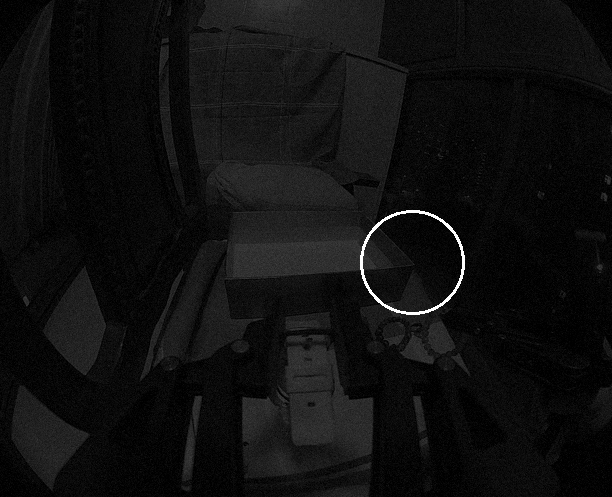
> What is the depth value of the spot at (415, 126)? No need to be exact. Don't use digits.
One hundred seven centimetres.
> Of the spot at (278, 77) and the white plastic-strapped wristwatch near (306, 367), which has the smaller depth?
The white plastic-strapped wristwatch near (306, 367).
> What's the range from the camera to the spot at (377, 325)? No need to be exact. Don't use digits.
Thirty-two centimetres.
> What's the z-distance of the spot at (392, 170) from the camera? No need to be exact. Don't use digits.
One hundred twenty-nine centimetres.
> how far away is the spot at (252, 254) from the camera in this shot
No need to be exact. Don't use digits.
Forty-four centimetres.
